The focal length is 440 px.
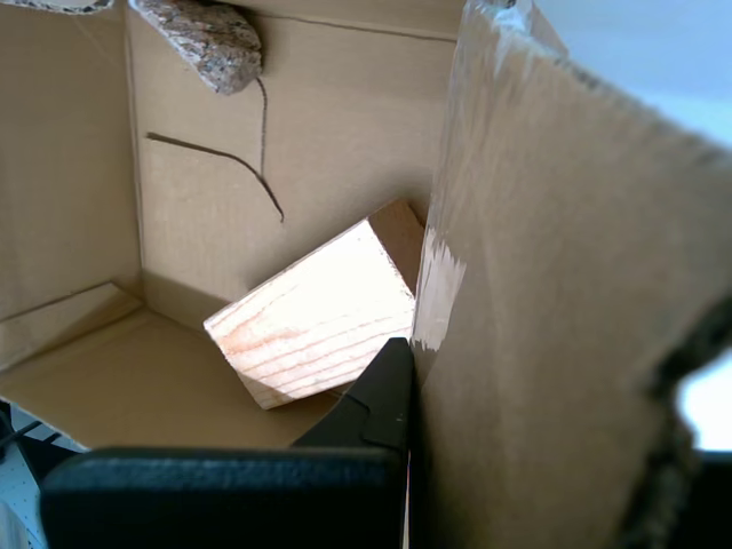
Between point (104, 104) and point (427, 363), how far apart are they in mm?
255

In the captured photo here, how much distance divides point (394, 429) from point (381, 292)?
0.117 metres

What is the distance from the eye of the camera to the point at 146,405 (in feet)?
0.788

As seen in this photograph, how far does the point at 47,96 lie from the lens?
0.221 meters

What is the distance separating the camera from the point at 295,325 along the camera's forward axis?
211mm

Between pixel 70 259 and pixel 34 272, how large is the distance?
0.065 ft

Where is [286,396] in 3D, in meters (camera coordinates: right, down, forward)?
(-0.044, 0.061, 0.237)

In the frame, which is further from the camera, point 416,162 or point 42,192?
point 42,192

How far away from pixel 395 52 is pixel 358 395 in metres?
0.163

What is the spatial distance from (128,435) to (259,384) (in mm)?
67

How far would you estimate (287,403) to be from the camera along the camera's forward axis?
0.259 meters

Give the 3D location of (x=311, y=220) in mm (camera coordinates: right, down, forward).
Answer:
(-30, -32, 233)

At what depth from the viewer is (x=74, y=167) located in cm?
24.4

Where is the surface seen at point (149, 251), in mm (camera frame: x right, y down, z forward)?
(-146, -20, 296)

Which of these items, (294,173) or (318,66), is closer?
(318,66)

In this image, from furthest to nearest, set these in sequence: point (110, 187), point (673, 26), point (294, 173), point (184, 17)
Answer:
1. point (110, 187)
2. point (294, 173)
3. point (184, 17)
4. point (673, 26)

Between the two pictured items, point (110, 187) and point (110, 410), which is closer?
point (110, 410)

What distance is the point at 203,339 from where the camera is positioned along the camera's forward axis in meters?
0.298

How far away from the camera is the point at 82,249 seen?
0.862 feet

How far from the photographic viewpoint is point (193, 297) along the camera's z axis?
0.961 ft

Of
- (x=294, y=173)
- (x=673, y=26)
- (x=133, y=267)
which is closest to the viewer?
(x=673, y=26)

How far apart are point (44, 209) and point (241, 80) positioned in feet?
0.433

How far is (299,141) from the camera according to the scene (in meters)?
0.221
